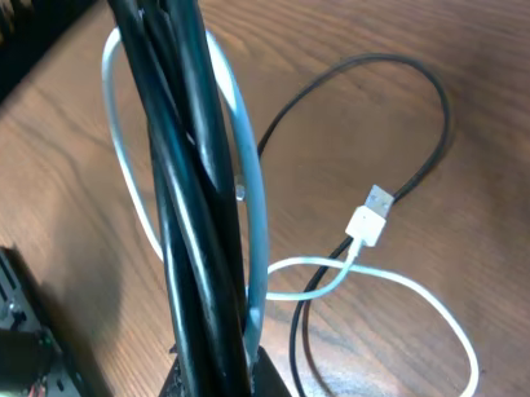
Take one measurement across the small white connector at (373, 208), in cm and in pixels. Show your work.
Actual size ≈ 4.3 cm
Opposite edges: (359, 238), (383, 190)
Size in the image = √((383 − 359)² + (238 − 190)²) = 54 px
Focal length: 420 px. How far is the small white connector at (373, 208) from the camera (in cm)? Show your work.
Depth = focal length × actual size / size in the image = 420 × 4.3 / 54 = 33.4 cm
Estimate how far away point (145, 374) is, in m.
0.407
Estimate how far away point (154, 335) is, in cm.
41.7
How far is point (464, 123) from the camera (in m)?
0.321
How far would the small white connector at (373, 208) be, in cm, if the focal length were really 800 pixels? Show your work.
Depth = focal length × actual size / size in the image = 800 × 4.3 / 54 = 63.7 cm
